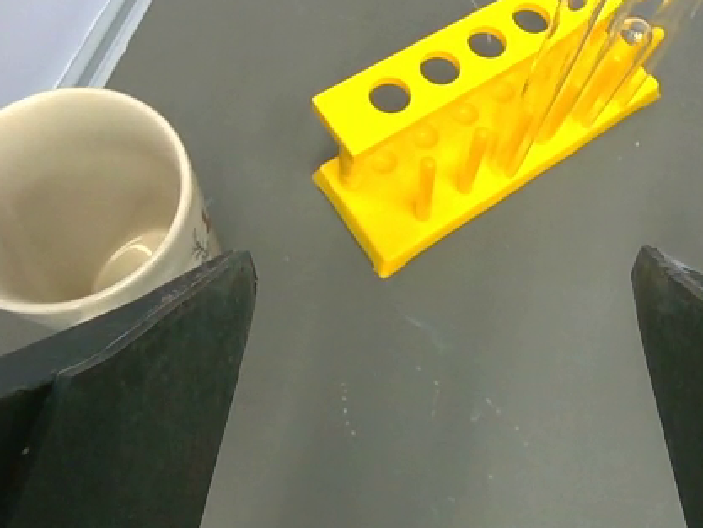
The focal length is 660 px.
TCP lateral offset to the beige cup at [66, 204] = Left: 17.5 centimeters.
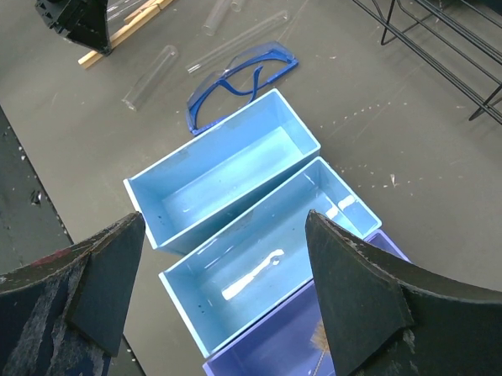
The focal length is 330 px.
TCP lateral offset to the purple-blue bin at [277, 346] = Right: 4.4 centimeters.
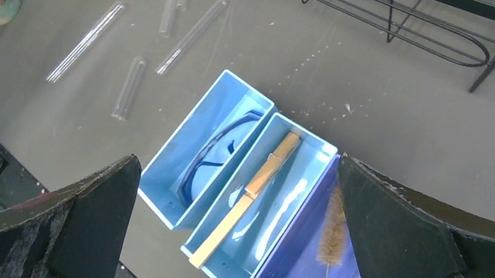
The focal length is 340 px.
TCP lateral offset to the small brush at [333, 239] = Right: 8.6 centimeters.
